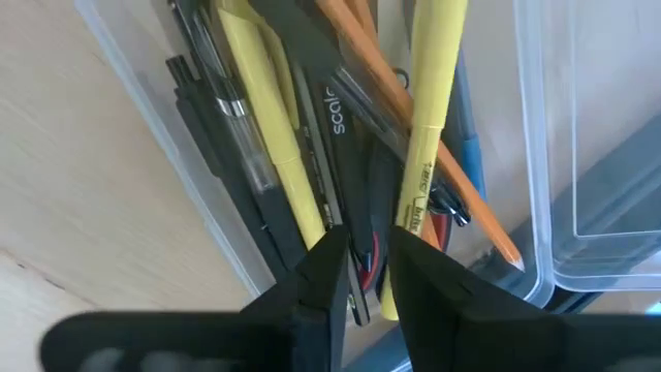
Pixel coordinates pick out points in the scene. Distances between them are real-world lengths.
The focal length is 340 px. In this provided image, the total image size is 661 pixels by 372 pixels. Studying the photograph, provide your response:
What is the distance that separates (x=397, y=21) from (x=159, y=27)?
0.081 metres

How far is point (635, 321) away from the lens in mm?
34

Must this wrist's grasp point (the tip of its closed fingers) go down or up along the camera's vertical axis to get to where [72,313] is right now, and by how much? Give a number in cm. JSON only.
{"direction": "down", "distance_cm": 3.1}

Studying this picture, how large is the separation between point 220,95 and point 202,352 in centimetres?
8.8

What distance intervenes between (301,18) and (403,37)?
4.4 centimetres

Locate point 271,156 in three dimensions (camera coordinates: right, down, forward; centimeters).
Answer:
(-2.0, -1.0, 11.5)

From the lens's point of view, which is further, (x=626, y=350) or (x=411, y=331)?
(x=411, y=331)

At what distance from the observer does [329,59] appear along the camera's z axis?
104 mm

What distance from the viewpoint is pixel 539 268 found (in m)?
0.174

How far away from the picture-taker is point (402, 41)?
0.406 feet

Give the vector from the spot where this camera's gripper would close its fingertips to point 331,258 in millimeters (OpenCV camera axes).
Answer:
(-10, -2, -31)

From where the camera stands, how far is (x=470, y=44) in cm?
13.8

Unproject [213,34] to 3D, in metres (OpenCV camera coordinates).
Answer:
(-0.036, -0.047, 0.103)

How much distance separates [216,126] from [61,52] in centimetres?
5.0

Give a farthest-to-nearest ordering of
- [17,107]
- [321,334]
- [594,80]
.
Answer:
1. [594,80]
2. [17,107]
3. [321,334]

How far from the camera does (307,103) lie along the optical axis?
11.3cm

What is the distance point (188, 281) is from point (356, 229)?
73 millimetres

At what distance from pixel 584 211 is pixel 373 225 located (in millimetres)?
142

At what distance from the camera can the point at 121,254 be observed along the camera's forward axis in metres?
0.126

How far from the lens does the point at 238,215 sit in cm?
13.4

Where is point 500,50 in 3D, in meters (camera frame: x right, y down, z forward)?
(0.074, -0.059, 0.143)

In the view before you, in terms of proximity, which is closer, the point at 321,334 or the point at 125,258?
the point at 321,334

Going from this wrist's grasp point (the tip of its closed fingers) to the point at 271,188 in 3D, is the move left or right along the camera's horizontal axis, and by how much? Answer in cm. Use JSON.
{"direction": "left", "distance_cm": 3.1}

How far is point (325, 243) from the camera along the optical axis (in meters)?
0.086

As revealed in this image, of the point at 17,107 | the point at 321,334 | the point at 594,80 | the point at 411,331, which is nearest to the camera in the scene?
the point at 321,334

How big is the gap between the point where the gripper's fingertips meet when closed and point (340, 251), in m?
0.028
